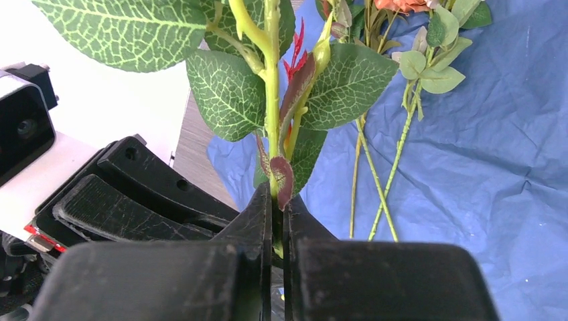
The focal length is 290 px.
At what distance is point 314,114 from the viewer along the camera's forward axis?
0.361ft

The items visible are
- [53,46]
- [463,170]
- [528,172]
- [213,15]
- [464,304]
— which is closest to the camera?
[464,304]

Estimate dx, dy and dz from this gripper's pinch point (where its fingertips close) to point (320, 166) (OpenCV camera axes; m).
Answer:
(0.056, -0.009, 0.289)

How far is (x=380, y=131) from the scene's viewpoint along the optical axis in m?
0.38

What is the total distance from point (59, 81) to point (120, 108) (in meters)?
0.11

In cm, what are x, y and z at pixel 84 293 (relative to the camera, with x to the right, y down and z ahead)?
(-2.2, 1.4, 3.1)

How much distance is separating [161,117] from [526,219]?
0.68 m

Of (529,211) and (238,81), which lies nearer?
(238,81)

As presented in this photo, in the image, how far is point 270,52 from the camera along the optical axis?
0.10 metres

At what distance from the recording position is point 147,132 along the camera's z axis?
66.9 centimetres

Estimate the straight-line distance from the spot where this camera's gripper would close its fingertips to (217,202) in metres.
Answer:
0.04

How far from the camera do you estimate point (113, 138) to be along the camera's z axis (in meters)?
0.62

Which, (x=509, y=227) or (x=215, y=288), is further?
(x=509, y=227)

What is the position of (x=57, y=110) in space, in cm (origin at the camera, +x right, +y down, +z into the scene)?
(-41.8, -9.4, 52.4)

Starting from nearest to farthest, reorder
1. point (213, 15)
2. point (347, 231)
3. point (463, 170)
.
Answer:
point (213, 15) → point (463, 170) → point (347, 231)

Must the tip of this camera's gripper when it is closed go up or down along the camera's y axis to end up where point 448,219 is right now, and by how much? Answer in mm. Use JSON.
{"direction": "down", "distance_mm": 50}

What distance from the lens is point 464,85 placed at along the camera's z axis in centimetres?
31.8

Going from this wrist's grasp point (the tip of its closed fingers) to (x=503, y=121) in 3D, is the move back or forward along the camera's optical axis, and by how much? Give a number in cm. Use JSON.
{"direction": "forward", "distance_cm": 12.9}

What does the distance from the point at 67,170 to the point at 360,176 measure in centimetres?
33.2

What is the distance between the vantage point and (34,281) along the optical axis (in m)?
0.20

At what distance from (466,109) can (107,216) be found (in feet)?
1.12

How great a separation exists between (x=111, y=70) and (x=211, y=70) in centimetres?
57.9

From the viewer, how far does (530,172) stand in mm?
280

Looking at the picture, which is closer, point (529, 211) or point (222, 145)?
point (529, 211)

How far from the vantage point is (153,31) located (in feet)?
0.27

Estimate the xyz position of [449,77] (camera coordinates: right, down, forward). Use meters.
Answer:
(0.181, -0.093, 0.319)
